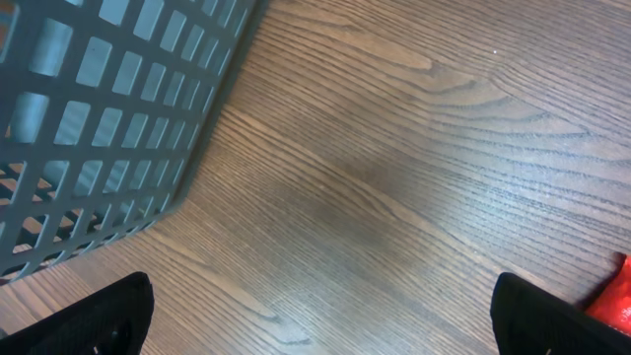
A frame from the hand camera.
Prompt: Estimate depth: point 451,126. Roughly is fine.
Response: 28 centimetres.

Prompt: Estimate depth: point 299,220. Roughly is fine.
Response: 32 centimetres.

Prompt: Estimate depth: point 178,47. Roughly is fine.
Response: 22 centimetres.

Prompt: Estimate depth: point 52,86. Roughly is fine.
Response: 16 centimetres.

Prompt: Estimate depth: point 80,114. Roughly is fine.
Response: 19 centimetres.

Prompt: Estimate depth: point 281,290. Roughly is fine.
Response: 32 centimetres.

Prompt: What's the distance to point 280,152 from the camera position? Roughly is fine.
Response: 32 centimetres.

Prompt: dist point 281,290 to point 52,86? Roughly is fine.
Response: 25 centimetres.

